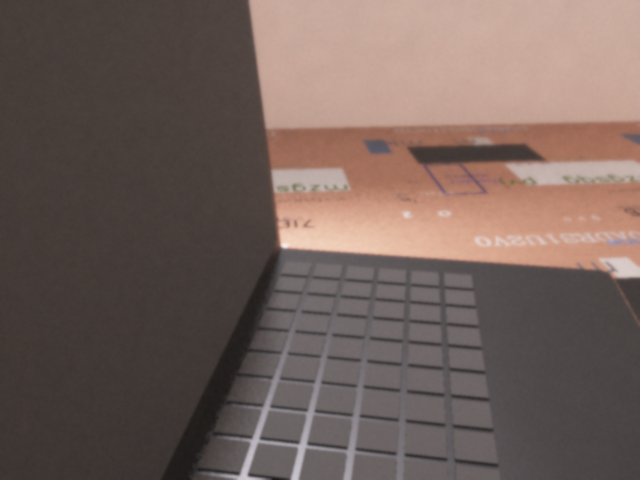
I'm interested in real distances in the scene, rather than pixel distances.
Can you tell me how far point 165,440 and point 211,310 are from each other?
2.54 inches

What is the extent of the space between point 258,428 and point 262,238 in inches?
5.12

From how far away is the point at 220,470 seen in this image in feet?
0.763

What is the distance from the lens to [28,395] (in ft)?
0.487

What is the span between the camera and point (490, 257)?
418 millimetres

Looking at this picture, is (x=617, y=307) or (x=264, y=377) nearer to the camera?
(x=264, y=377)

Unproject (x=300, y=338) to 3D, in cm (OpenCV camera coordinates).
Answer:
(-1.0, 4.9, 30.9)

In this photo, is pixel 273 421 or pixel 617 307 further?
pixel 617 307

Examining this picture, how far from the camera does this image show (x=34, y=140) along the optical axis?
6.01 inches

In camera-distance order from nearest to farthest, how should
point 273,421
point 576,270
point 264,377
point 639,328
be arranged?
point 273,421, point 264,377, point 639,328, point 576,270

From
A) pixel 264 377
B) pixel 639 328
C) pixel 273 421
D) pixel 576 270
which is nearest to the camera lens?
pixel 273 421

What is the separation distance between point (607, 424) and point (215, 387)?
0.543ft

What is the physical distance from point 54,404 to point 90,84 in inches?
3.47

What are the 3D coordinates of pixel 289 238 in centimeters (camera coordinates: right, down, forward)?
(-2.2, -0.1, 44.3)

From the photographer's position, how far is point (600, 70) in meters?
0.706

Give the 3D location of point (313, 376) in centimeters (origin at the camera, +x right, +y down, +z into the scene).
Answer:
(-0.3, 6.2, 28.3)

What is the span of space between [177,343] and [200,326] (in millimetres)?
24

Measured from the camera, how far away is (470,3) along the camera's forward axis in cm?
66.1

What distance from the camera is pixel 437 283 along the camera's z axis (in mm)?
360

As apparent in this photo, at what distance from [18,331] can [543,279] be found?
299 millimetres

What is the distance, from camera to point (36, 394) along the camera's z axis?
5.96 inches

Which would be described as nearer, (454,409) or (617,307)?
(454,409)

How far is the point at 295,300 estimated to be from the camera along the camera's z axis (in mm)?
342
